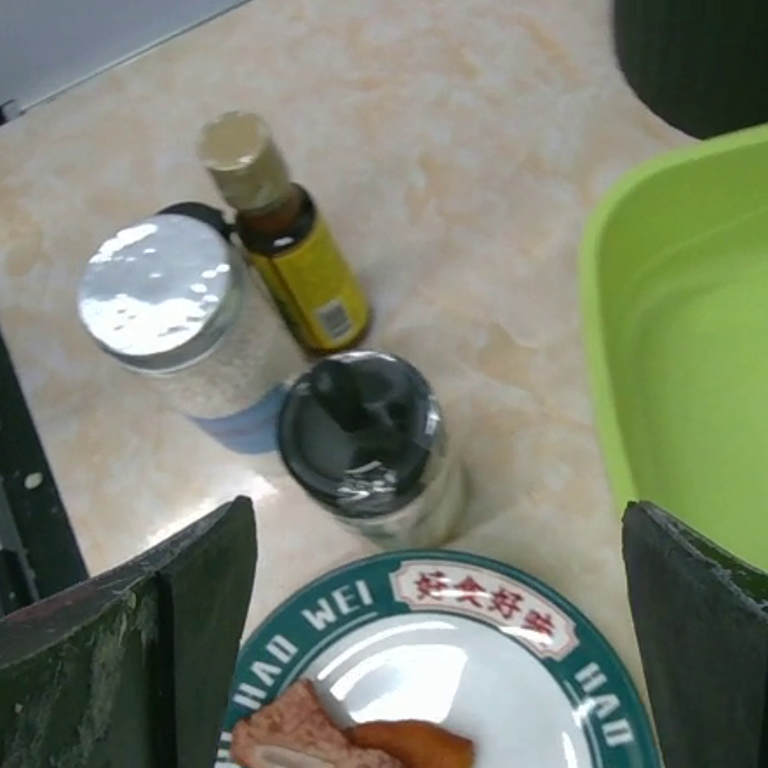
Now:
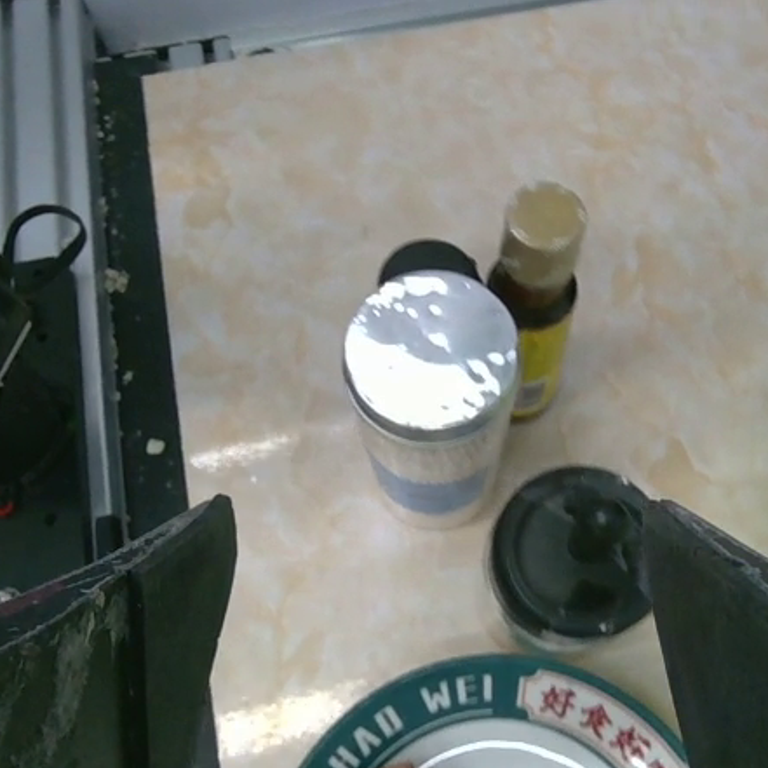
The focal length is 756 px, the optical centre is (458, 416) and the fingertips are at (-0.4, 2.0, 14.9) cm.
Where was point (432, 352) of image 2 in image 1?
[155, 286]
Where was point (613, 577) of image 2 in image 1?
[384, 436]
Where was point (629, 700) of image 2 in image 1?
[492, 564]
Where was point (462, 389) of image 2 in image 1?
[185, 309]
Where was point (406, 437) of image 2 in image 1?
[158, 368]
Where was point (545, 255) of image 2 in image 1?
[242, 173]
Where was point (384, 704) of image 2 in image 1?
[271, 635]
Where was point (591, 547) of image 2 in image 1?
[348, 413]
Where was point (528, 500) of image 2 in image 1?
[300, 396]
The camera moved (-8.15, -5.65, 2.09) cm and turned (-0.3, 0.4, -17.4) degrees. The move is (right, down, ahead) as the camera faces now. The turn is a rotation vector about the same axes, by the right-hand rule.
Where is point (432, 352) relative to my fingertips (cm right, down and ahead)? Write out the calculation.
In image 1: (155, 286)
Lens distortion: small
Corrected for the turn = (155, 286) rotated by (0.3, -0.4, 17.4) degrees = (202, 196)
Disparity in x = 202 - 432 = -230 px
Pixels from centre = 202 - 458 = -256 px
Depth = (focal length * move right - pixels from centre * move ahead) / disparity = (756 * (-8.15) - (-256) * 2.09) / (-230) = (-6161.4 - (-535.04)) / (-230) = -5626.36 / (-230) = 24.5 cm
Right of the camera = (x - centre x) * depth / focal length = (432 - 458) * 24.5 / 756 = -0.8 cm
Down from the camera = (y - centre y) * depth / focal length = (352 - 416) * 24.5 / 756 = -2.1 cm
From the fingertips = (right, down, depth) - fingertips = (-0.8, -2.1, 24.5) - (-0.4, 2.0, 14.9) = (-0.4, -4.1, 9.6) cm
Would closing now pinch that exact spot? no
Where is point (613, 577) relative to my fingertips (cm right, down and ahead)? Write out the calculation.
In image 1: (384, 436)
Lens distortion: small
Corrected for the turn = (384, 436) rotated by (0.3, -0.4, 17.4) degrees = (377, 408)
Disparity in x = 377 - 613 = -236 px
Pixels from centre = 377 - 458 = -81 px
Depth = (focal length * move right - pixels from centre * move ahead) / disparity = (756 * (-8.15) - (-81) * 2.09) / (-236) = (-6161.4 - (-169.29)) / (-236) = -5992.11 / (-236) = 25.4 cm
Right of the camera = (x - centre x) * depth / focal length = (613 - 458) * 25.4 / 756 = 5.2 cm
Down from the camera = (y - centre y) * depth / focal length = (577 - 416) * 25.4 / 756 = 5.4 cm
From the fingertips = (right, down, depth) - fingertips = (5.2, 5.4, 25.4) - (-0.4, 2.0, 14.9) = (5.6, 3.4, 10.5) cm
Would closing now pinch that exact spot? no
